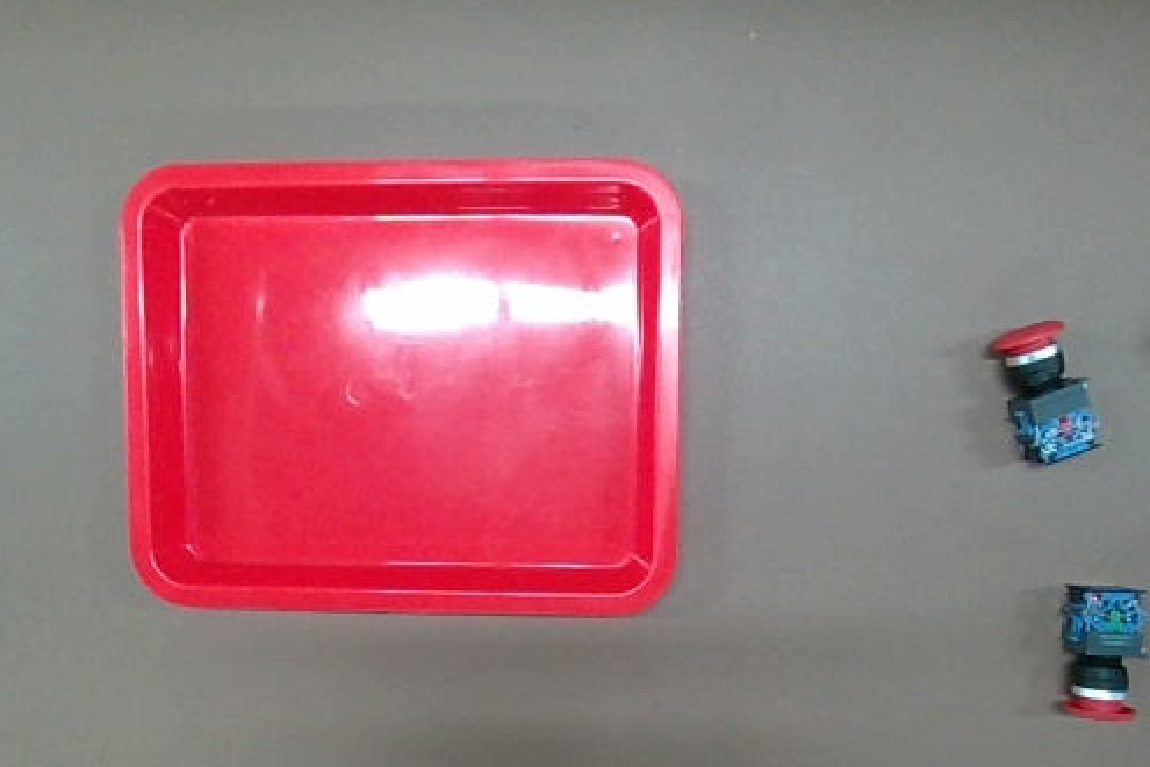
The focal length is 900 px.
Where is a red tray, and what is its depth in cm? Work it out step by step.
Location: (405, 180)
Opposite edges: (126, 389), (679, 389)
Apparent size = 679 − 126 = 553 px
Physical size ≈ 32.8 cm
Depth = focal length × physical size ÷ apparent size = 900 × 32.8 ÷ 553 = 53.4 cm
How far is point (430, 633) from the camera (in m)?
0.57
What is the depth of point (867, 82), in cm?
52.5
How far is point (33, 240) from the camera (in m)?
0.56
